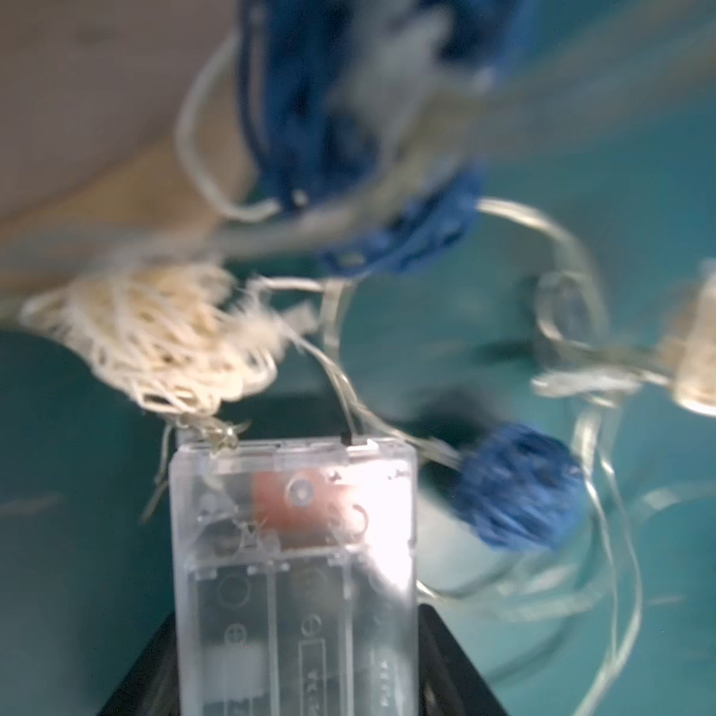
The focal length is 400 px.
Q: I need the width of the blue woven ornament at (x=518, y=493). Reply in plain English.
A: Width-wise, the blue woven ornament at (x=518, y=493) comes in at 0.031 m.
